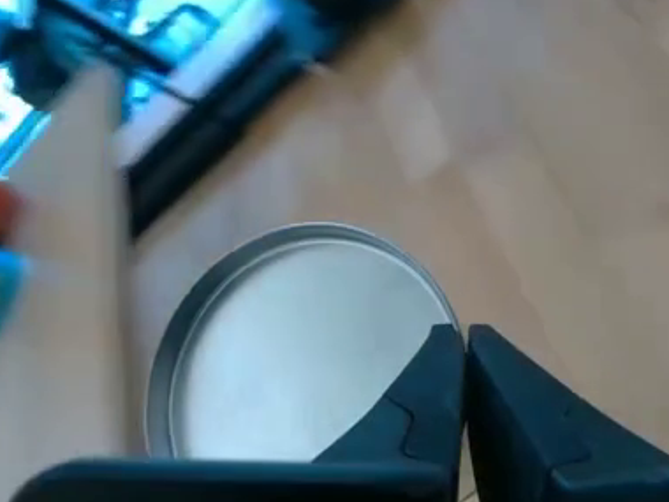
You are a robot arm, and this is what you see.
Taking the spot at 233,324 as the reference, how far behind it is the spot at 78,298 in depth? approximately 24.2 centimetres
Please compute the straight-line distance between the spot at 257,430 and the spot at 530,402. approximately 6.8 centimetres
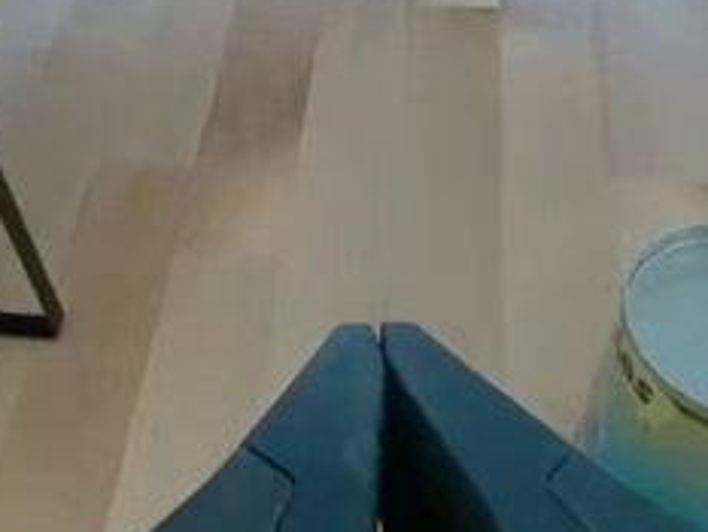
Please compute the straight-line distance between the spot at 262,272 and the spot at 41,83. approximately 17.0 centimetres
